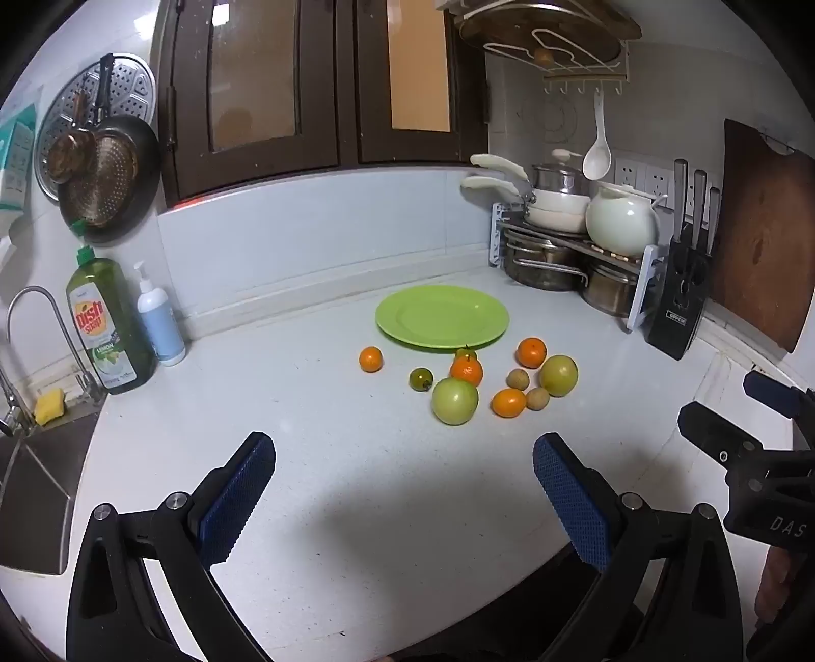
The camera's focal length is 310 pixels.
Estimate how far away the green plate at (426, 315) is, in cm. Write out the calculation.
Real size ≈ 21.8 cm
Edge pixels: (375, 317), (508, 317)
Size in the image = 508 - 375 = 133 px
Depth = focal length * real size / size in the image = 310 * 21.8 / 133 = 50.8 cm
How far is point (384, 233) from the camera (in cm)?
61.7
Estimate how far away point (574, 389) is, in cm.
36.3
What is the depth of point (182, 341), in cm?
44.6
